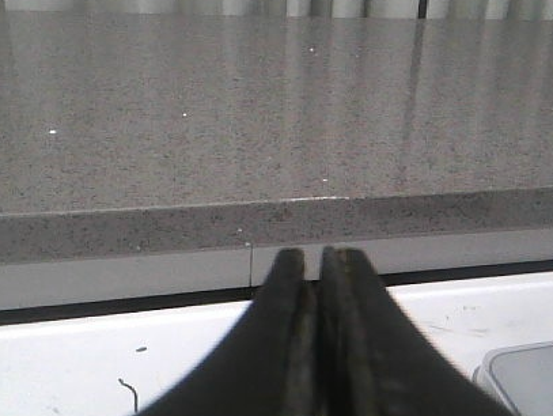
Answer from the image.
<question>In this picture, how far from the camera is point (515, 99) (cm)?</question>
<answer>78.8</answer>
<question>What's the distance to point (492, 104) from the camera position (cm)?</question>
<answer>76.9</answer>
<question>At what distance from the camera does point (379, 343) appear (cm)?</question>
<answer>8.7</answer>
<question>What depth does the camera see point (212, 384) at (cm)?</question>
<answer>7.8</answer>
